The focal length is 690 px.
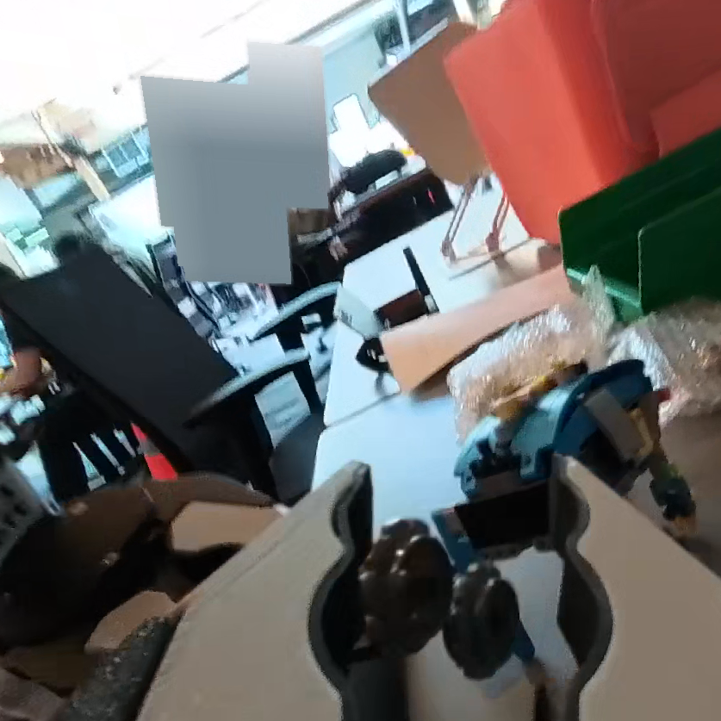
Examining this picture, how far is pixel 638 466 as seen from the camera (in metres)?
0.32

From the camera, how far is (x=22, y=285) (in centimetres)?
136.9

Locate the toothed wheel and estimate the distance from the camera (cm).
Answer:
[407, 582], 18.0 cm

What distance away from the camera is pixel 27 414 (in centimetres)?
362.3

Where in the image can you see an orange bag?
(674, 49)

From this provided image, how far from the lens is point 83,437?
11.910ft

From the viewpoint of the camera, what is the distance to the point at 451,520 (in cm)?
31.1
